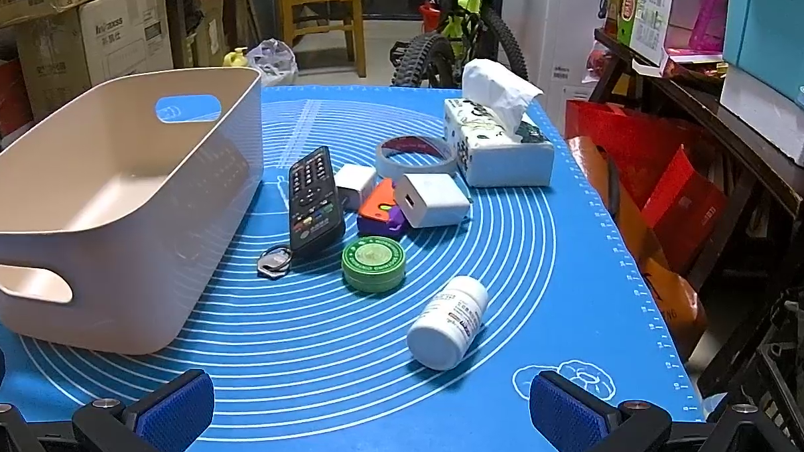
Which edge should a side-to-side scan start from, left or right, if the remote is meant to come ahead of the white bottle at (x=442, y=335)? left
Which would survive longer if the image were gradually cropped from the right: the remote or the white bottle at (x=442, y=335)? the remote
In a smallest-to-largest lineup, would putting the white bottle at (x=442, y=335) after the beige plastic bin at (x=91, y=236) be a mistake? yes
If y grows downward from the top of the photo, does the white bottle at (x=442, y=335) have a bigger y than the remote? yes
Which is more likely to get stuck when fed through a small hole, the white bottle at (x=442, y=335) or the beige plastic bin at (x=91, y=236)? the beige plastic bin
